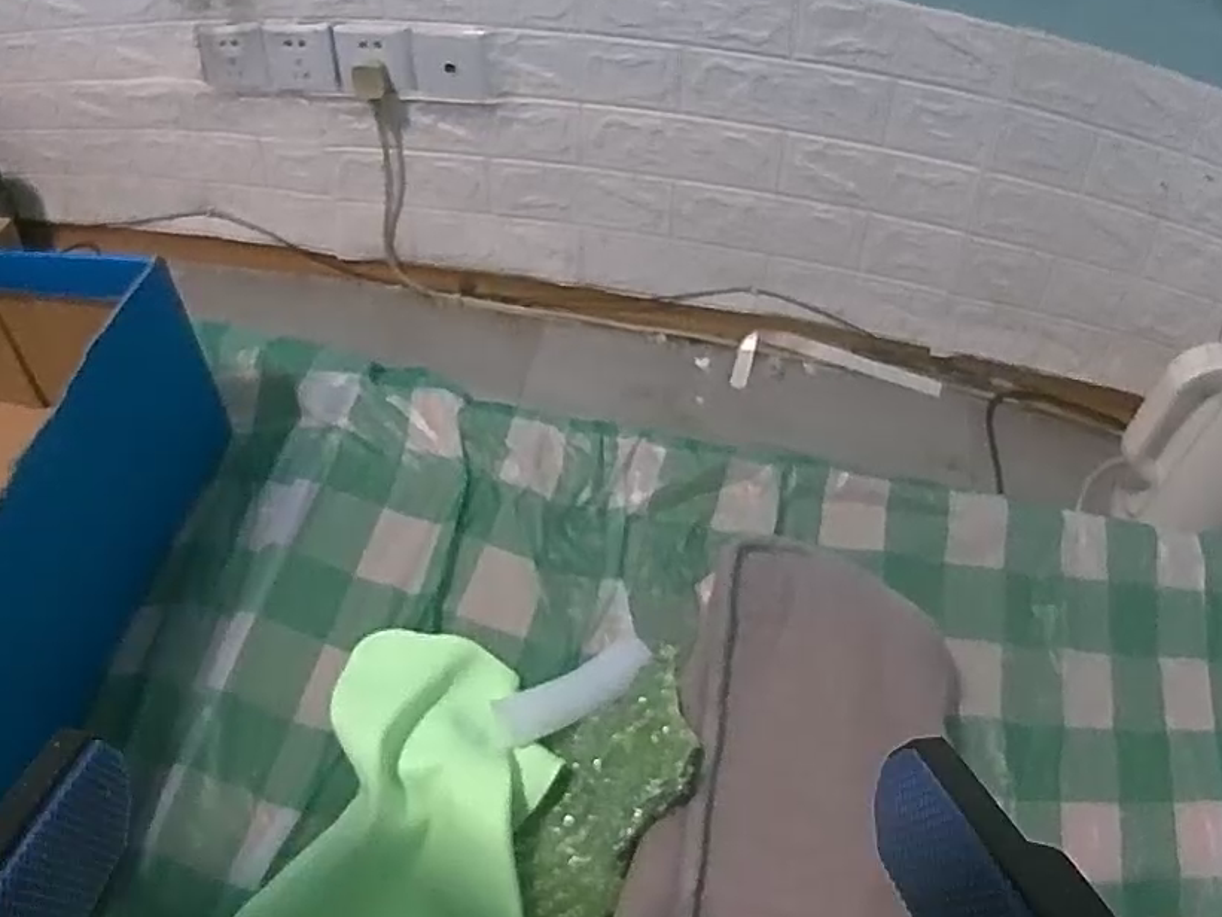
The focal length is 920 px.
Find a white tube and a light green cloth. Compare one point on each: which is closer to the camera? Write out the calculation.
White tube: at (572, 694), depth ≈ 34.0 cm
Light green cloth: at (418, 835), depth ≈ 30.9 cm
Depths: 30.9 < 34.0
Answer: light green cloth
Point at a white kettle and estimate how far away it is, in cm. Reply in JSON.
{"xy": [1219, 419], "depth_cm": 62.2}
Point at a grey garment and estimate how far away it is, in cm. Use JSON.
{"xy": [773, 835], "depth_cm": 25.8}
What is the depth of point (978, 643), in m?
0.354
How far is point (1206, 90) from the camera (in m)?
0.572
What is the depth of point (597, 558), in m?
0.388
